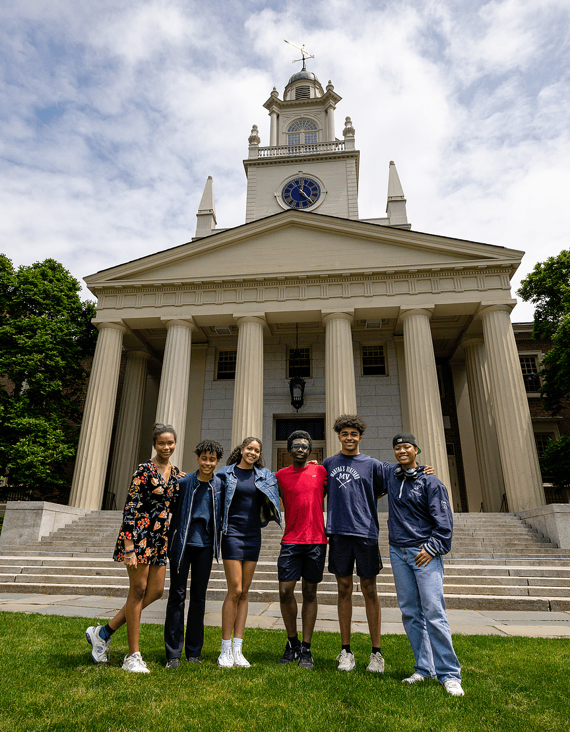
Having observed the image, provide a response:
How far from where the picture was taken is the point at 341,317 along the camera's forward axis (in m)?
18.5

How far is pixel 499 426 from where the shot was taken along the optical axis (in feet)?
54.3

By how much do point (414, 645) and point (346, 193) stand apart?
27.0m

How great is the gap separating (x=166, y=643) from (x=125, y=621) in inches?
17.3

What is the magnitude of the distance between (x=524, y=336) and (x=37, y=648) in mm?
27354

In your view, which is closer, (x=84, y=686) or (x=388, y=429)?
(x=84, y=686)

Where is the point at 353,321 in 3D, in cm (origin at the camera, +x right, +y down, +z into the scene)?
(274, -179, 1923)

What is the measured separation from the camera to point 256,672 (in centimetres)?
415

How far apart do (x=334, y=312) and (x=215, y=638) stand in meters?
14.2

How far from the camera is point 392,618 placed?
23.6ft

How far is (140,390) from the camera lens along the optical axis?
2175 cm

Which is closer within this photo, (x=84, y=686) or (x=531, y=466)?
(x=84, y=686)

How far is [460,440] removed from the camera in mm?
21359

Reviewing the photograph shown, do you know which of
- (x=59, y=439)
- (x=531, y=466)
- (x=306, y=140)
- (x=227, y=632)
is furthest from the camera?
(x=306, y=140)

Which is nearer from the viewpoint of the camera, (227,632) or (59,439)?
(227,632)

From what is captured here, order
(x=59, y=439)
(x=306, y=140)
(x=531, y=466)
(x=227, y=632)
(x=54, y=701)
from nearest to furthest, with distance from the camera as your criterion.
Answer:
(x=54, y=701) < (x=227, y=632) < (x=531, y=466) < (x=59, y=439) < (x=306, y=140)

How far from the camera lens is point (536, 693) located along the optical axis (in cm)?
381

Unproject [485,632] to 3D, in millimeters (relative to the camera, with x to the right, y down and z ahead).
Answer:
(2633, 3510, 6297)

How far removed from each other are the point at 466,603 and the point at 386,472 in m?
5.37

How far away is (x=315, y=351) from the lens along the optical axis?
22125mm

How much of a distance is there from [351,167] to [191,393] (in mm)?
16848

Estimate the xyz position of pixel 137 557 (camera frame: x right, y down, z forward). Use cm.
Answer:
(-131, 170, 424)

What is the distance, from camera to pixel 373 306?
18.4 m
